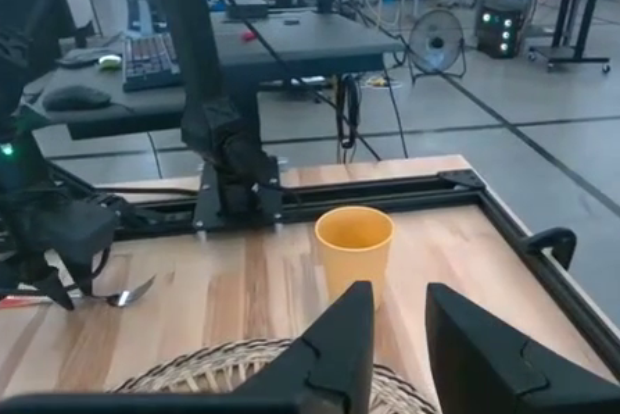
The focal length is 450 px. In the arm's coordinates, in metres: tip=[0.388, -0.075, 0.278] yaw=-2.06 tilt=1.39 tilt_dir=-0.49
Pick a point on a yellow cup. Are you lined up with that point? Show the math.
Yellow cup: pixel (354, 228)
Where the gripper would land if lowered straight down: below the image
Error right in the image ≈ -0.010 m
Error up in the image ≈ 0.337 m
Image right, in the arm's axes = (cos(yaw), sin(yaw)) = (cos(-2.06), sin(-2.06)) = (-0.470, -0.883)
Image up, in the arm's axes = (-sin(yaw), cos(yaw)) = (0.883, -0.470)
Move = error right × image right + error up × image up = -0.010 × (-0.470, -0.883) + 0.337 × (0.883, -0.470) = (0.302, -0.150) m
Target = tip + move = (0.388, -0.075) + (0.302, -0.150) = (0.690, -0.225) m
Distance to move = √(0.302² + (-0.150)²) = 0.337 m
Lined up (within 0.02 m)? 0.337 ≥ 0.02, so no
